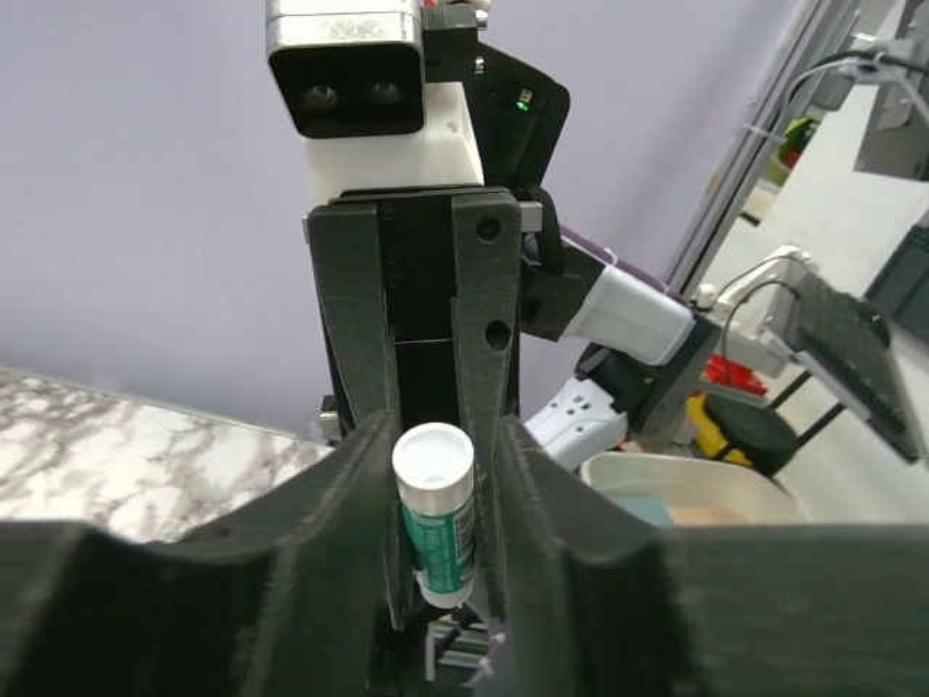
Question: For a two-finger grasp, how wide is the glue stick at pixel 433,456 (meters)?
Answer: Roughly 0.017 m.

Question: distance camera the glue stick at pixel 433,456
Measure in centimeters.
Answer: 13.7 cm or so.

